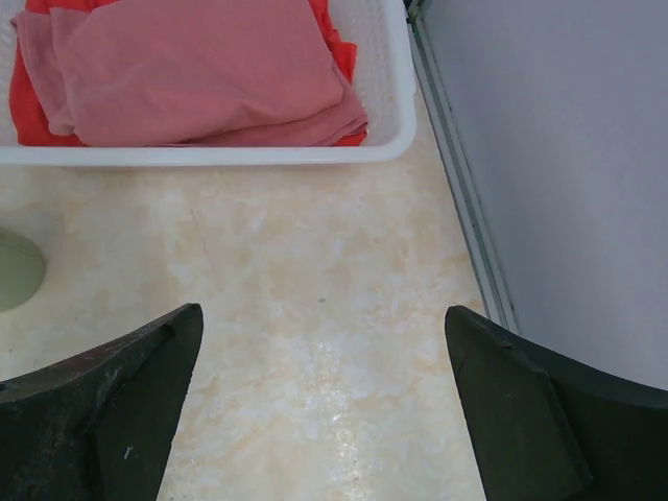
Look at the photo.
Give the lateral move that would center the gripper on the red cloth seen at (31, 122).
A. 237 mm left
B. 237 mm right
-> A.
Measured only along the gripper's pointing direction, how far away from the fingertips is the red cloth seen at (31, 122)?
A. 120 mm
B. 361 mm
C. 208 mm
-> C.
